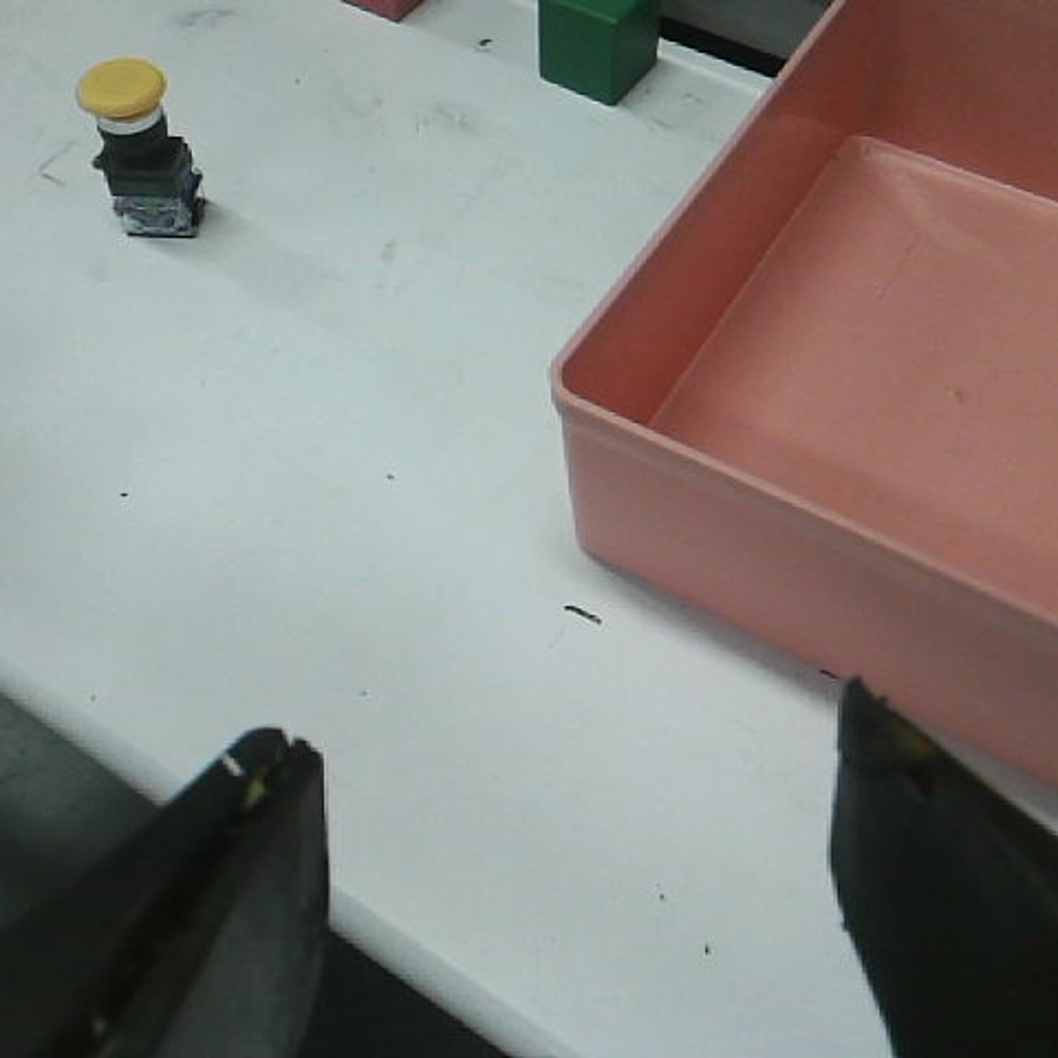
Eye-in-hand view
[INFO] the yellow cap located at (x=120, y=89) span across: 3.7 cm.
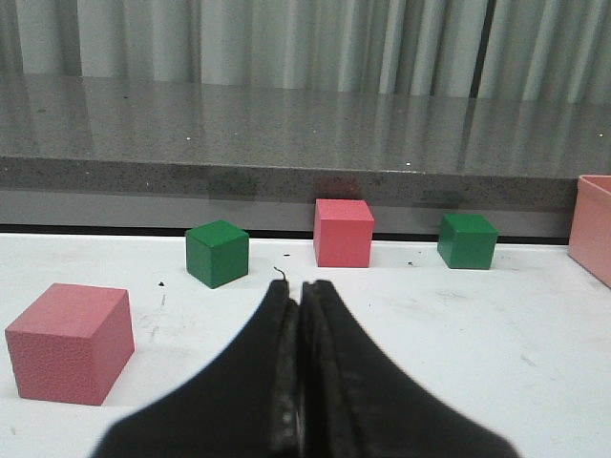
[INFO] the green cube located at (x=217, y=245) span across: 6.4 cm.
